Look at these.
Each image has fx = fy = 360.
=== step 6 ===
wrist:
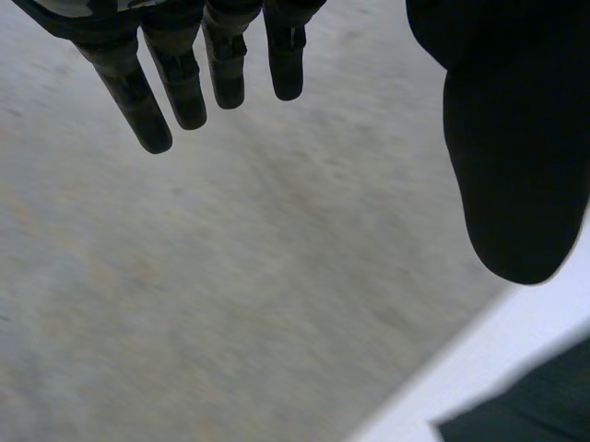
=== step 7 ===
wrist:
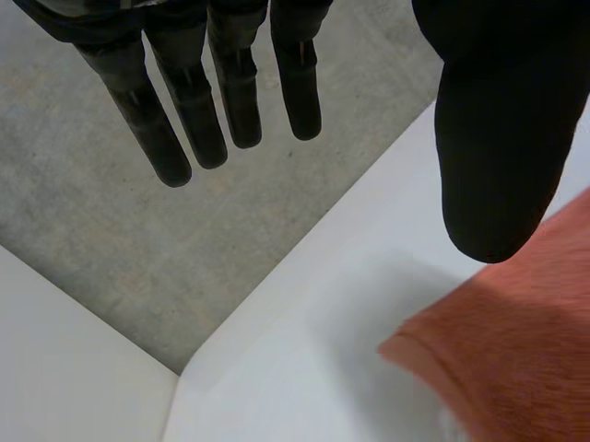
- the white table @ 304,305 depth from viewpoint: 37cm
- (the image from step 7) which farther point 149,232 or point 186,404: point 149,232
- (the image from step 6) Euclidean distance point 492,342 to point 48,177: 74cm
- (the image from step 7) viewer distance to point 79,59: 47cm
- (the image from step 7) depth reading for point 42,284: 48cm
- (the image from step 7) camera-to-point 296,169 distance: 53cm
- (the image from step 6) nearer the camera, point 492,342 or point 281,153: point 492,342
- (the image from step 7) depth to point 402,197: 37cm
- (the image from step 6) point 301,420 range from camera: 56cm
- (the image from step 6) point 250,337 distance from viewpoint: 58cm
